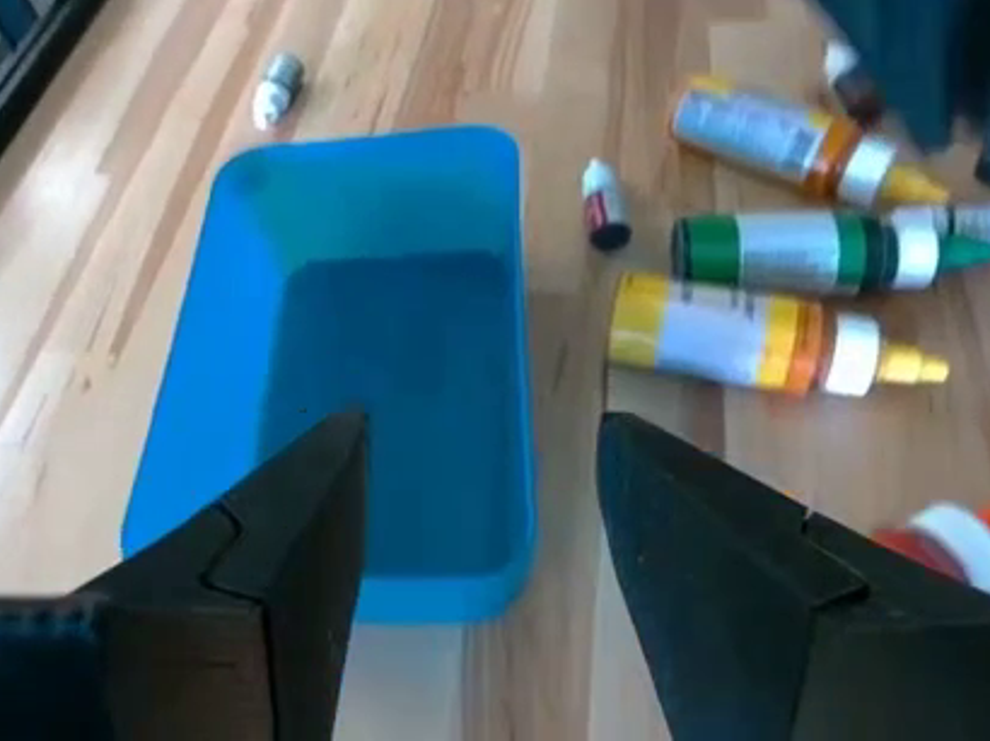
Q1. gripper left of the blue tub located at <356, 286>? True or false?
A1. false

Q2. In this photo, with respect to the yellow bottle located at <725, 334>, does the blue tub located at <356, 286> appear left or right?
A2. left

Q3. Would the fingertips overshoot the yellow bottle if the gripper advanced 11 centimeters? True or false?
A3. false

